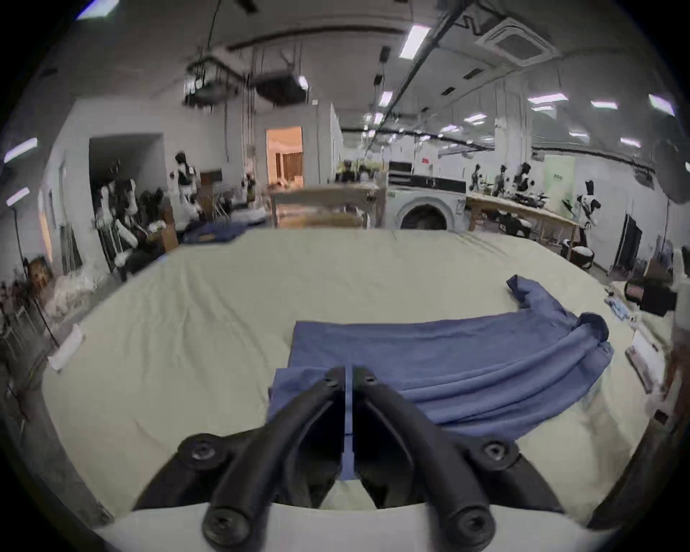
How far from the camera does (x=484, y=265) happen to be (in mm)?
562

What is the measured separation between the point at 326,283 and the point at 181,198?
11.853 feet

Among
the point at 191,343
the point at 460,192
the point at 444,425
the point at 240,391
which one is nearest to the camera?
the point at 444,425

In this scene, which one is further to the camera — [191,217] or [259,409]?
[191,217]

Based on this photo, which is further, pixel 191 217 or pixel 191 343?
pixel 191 217

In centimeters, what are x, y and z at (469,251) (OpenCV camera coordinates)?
(46.3, -9.6, 67.3)

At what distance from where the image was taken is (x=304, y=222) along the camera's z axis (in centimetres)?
170.1

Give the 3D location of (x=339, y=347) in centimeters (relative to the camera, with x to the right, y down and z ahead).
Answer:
(-0.9, 10.7, 29.7)

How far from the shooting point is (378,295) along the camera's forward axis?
430 millimetres

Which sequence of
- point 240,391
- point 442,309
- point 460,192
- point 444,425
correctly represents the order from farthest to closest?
point 460,192
point 442,309
point 240,391
point 444,425

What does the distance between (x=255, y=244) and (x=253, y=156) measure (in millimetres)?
5982

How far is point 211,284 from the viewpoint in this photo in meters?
0.460

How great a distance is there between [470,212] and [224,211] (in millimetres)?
4326

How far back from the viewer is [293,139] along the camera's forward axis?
5.266 m

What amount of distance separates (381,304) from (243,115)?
6.522 m

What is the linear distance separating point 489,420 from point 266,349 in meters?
0.331

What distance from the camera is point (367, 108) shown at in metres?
6.089

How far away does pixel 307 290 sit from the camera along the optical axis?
0.445 metres

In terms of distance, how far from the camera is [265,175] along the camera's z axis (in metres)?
5.520

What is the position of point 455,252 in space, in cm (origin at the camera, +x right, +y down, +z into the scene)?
(39.6, -8.8, 66.4)

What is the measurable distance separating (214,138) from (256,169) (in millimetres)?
1690

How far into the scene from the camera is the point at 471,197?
1.201 m

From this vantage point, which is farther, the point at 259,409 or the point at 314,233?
the point at 314,233
